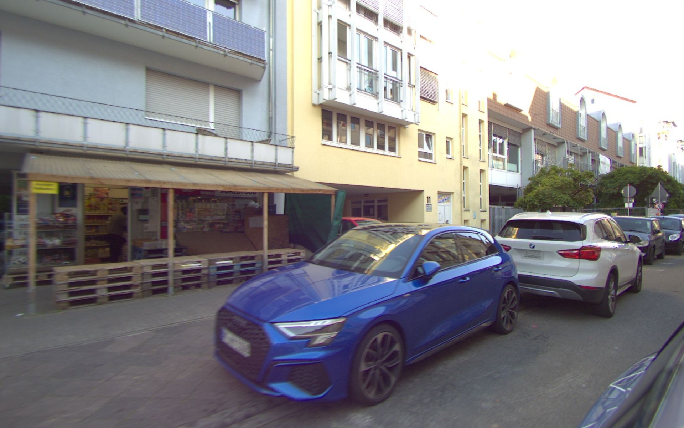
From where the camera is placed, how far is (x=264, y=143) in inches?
400

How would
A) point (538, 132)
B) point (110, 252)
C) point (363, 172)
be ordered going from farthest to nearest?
point (538, 132), point (363, 172), point (110, 252)

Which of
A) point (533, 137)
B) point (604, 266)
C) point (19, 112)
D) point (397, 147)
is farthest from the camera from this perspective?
point (533, 137)

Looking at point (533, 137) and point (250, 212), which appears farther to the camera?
point (533, 137)

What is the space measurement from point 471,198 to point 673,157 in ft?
248

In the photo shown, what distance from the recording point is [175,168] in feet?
28.0

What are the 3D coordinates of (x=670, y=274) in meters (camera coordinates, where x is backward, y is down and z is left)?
(-9.13, 1.59, -8.61)

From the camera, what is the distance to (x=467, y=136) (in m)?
19.5

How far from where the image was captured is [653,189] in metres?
25.2

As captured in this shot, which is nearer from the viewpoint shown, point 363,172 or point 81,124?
point 81,124

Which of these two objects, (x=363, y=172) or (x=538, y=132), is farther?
(x=538, y=132)

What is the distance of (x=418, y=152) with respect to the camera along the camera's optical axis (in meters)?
16.4

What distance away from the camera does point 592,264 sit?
518 centimetres

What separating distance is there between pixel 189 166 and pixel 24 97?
3.48 meters

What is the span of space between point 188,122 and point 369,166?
7.05 m

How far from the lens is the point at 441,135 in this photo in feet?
58.0

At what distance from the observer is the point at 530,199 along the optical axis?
16.8 meters

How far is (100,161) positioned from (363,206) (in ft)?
53.8

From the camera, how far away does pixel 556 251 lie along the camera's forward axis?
18.0ft

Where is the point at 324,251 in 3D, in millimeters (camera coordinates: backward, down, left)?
(-4470, 505, 163)

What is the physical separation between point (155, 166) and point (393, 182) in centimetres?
964

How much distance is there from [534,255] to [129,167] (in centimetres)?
775

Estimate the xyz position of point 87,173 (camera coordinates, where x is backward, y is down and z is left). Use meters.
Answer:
(-5.87, -0.58, 4.15)
